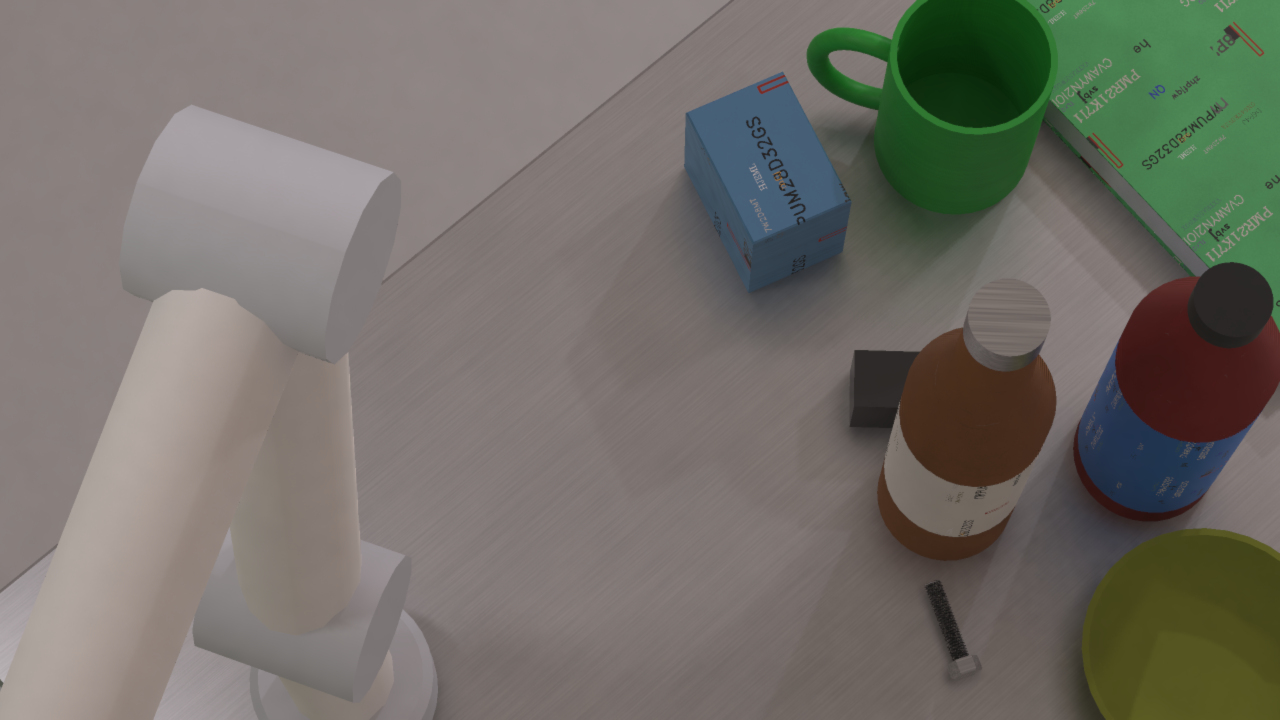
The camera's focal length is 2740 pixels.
Prompt: I need the actual distance from the bolt at (951, 634) to the box at (766, 182), not the on-screen one. I need it in centimeters.
Response: ~21.1cm

Prompt: If I'm looking through this camera, how far away is the surface at (1004, 194) in centimeters?
Response: ~125.1cm

Prompt: Along the viewing direction, how far away is the block at (877, 386) in centimeters?
Response: ~119.5cm

Prompt: Could you estimate how far the mug at (956, 85) is from the camera in centimeters?
Response: ~127.0cm

Prompt: What's the depth to the surface at (331, 309) in centimeters?
Response: ~77.6cm

Prompt: Where along the depth axis is the box at (766, 182), counting from the camera in centimeters?
Response: ~119.2cm

Prompt: From the camera, how far is the bolt at (951, 634) in centimeters?
Response: ~117.9cm

Prompt: Camera distance of the surface at (1155, 45) in centimeters?
Response: ~125.5cm

